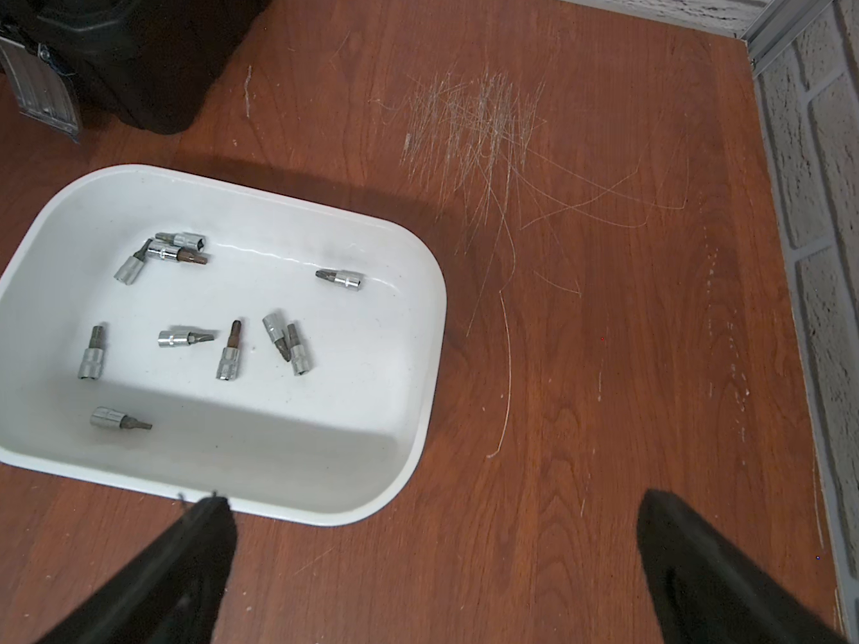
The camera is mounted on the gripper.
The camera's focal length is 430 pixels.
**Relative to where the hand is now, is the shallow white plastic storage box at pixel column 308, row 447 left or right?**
left

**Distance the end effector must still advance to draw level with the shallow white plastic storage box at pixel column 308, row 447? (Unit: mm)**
145

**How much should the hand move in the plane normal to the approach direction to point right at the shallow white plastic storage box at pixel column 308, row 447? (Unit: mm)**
left 88, down 134

